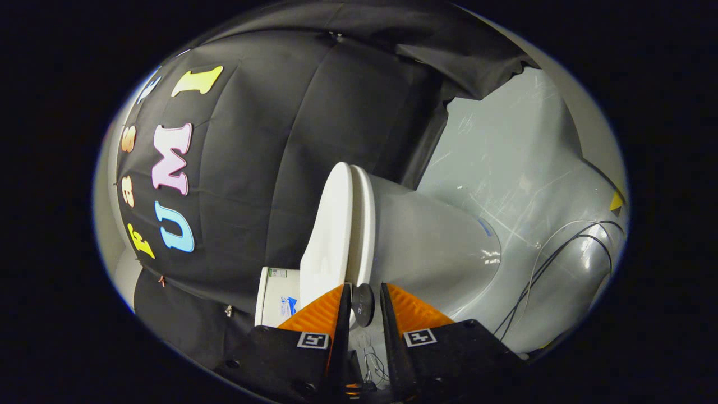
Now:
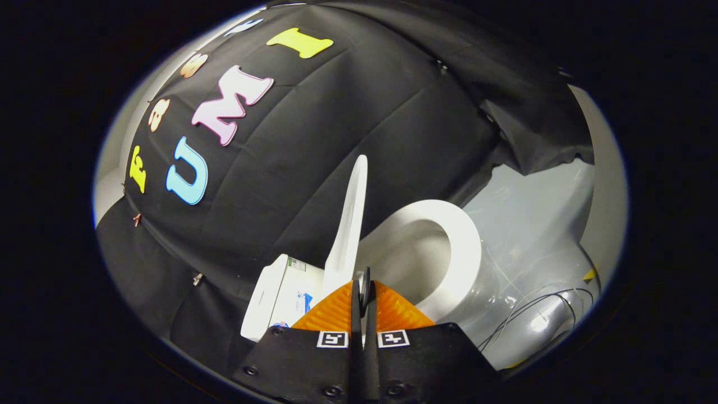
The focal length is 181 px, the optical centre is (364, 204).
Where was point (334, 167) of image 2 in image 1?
[276, 172]
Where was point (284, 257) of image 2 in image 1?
[264, 269]
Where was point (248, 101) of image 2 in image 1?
[182, 150]
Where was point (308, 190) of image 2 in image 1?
[266, 201]
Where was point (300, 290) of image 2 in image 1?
[283, 295]
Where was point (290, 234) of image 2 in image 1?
[272, 245]
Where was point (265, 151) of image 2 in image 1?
[216, 184]
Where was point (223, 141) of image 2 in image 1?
[183, 191]
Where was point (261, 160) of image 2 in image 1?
[217, 193]
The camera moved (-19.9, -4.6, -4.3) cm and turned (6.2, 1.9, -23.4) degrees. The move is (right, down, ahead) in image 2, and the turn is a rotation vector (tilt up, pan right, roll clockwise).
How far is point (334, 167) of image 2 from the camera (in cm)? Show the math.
Match in image 1: (276, 172)
Lens distortion: too large to triangulate
Estimated depth ≈ 77.5 cm
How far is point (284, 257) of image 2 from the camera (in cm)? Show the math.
Match in image 1: (264, 269)
Lens distortion: too large to triangulate
Estimated depth ≈ 58.4 cm
